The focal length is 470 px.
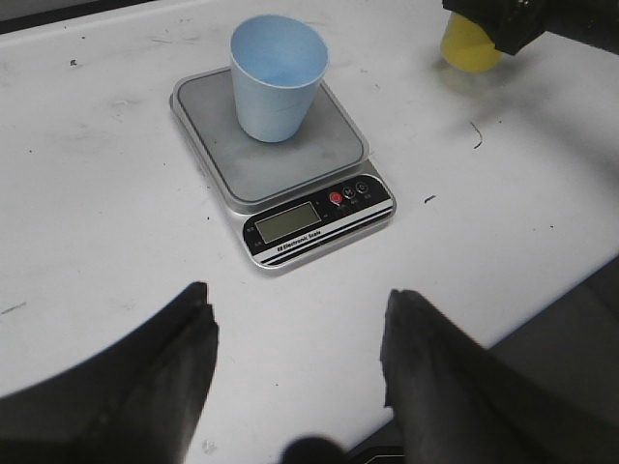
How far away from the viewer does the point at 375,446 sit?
34.8cm

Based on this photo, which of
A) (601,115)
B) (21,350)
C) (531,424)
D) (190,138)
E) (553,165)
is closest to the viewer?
(531,424)

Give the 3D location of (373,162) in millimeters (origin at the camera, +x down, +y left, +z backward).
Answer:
(-48, -64, -478)

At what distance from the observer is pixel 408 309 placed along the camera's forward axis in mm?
107

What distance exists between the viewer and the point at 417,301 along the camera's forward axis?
108 millimetres

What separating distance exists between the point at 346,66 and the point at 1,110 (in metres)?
0.346

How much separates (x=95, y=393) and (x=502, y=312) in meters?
0.408

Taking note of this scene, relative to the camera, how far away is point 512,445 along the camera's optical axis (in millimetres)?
66

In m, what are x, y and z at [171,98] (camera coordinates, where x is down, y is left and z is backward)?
(-0.103, 0.127, -0.437)

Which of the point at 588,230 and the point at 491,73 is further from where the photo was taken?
the point at 491,73

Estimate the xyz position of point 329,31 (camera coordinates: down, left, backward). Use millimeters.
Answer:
(-212, -22, -563)

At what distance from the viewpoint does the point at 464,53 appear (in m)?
0.496

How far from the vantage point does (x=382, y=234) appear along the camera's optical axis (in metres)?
0.438

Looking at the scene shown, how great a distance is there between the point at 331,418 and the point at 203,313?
0.281 metres

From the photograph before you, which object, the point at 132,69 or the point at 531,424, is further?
the point at 132,69

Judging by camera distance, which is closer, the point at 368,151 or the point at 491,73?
the point at 368,151

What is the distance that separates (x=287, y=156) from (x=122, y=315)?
185mm

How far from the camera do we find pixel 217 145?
0.408 metres

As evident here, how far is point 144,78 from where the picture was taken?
0.478 m

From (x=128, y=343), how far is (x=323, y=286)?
1.056ft

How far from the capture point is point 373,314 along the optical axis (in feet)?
1.304

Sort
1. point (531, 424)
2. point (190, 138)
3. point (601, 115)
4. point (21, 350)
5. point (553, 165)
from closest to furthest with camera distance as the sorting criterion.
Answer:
point (531, 424)
point (21, 350)
point (190, 138)
point (553, 165)
point (601, 115)

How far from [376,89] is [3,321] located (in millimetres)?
410
